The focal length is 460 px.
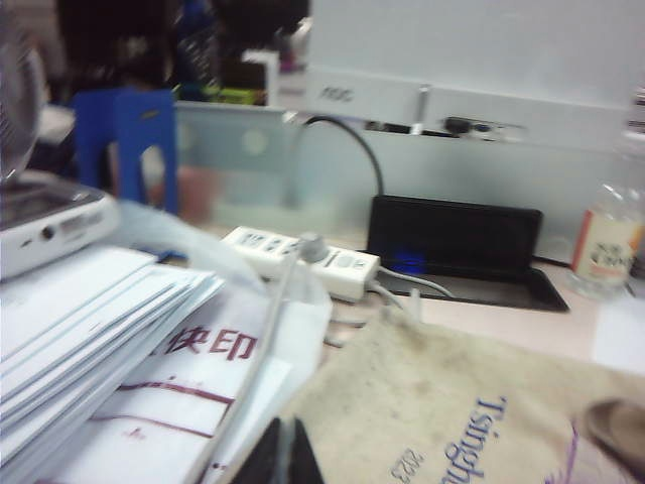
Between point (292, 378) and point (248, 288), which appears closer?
point (292, 378)

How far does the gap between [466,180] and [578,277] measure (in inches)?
7.56

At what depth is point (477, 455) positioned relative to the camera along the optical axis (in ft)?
1.041

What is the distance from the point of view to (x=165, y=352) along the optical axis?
38.0cm

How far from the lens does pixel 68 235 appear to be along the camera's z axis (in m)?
0.406

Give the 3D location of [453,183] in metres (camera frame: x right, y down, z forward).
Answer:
(0.172, -0.085, 0.647)

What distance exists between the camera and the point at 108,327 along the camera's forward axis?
13.13 inches

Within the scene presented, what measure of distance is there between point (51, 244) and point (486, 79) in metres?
0.667

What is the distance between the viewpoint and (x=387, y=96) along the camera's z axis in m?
0.813

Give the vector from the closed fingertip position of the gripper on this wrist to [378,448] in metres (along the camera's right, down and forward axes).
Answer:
(0.043, 0.106, 0.228)

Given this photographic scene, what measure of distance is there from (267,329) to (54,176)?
0.569m

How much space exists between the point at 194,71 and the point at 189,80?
0.018 m

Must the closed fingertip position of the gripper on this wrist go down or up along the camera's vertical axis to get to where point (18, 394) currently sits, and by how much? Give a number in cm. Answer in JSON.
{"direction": "down", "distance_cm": 5.2}

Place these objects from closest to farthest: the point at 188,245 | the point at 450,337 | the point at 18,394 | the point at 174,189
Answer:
the point at 18,394, the point at 450,337, the point at 188,245, the point at 174,189

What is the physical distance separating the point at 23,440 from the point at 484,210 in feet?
1.799

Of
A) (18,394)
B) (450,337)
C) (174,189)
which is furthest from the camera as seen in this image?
(174,189)

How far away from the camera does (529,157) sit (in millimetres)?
624

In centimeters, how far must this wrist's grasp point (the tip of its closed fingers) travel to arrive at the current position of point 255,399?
27.0

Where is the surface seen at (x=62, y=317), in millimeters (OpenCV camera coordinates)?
(-196, 54, 336)

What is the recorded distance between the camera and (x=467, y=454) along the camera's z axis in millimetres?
319

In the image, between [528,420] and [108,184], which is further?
[108,184]

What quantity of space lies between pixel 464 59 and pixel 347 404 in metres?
0.617

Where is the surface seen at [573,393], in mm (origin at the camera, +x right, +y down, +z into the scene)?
(189, 117, 358)

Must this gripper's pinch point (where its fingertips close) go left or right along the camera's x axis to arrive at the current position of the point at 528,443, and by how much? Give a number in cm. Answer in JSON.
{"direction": "right", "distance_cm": 14.9}

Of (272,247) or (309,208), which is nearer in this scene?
(272,247)

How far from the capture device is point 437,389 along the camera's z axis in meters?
0.379

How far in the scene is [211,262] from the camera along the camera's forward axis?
1.692 ft
